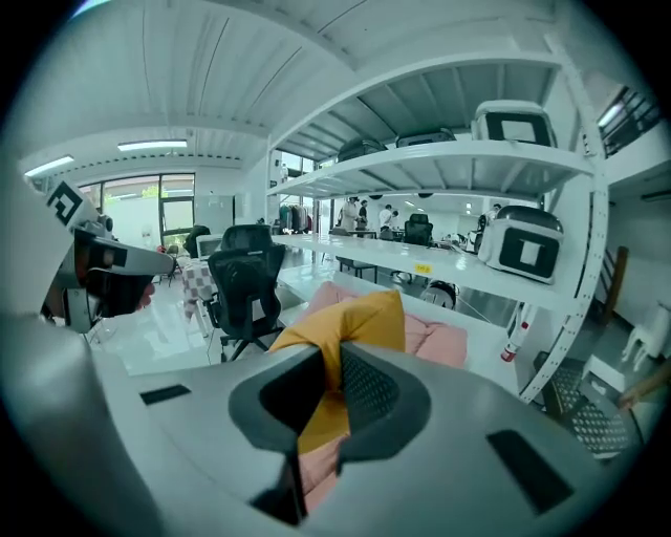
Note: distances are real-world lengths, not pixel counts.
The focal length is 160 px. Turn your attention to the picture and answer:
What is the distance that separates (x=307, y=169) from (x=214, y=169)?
263.6cm

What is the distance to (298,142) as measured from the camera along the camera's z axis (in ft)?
3.609

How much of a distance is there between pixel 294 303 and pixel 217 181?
3671mm

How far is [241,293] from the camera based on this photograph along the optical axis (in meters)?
0.942

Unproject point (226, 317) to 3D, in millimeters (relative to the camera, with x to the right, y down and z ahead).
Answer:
(-758, 355, 921)

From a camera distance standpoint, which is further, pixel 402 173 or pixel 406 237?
pixel 406 237

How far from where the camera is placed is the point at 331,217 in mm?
5306

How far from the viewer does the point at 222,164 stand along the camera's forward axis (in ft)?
9.738

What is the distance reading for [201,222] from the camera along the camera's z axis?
111.90 inches

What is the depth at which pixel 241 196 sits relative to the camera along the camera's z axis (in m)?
3.437

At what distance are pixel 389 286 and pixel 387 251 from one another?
1559 mm

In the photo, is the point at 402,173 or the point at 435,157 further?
the point at 402,173

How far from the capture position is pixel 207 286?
1.236 m

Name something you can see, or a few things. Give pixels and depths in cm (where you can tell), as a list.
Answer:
- armchair (245, 281): 93.5 cm
- pillow (354, 319)

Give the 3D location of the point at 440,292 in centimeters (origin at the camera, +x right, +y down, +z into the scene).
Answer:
(80.9, 20.9, 109.9)

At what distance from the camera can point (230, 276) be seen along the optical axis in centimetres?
83.5

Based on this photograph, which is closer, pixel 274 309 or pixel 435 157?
pixel 435 157

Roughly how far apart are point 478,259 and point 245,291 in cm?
135.8
